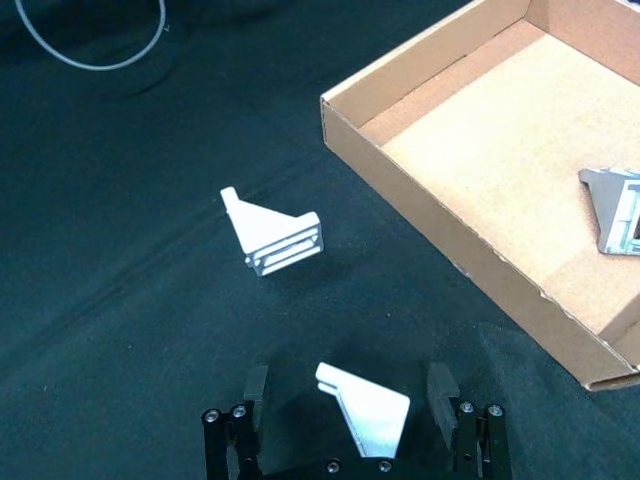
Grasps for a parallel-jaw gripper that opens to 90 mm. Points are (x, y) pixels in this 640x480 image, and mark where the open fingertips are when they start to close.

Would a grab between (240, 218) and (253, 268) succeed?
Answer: No

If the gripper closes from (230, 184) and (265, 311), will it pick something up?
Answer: Yes

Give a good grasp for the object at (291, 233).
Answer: [[200, 238], [354, 237]]

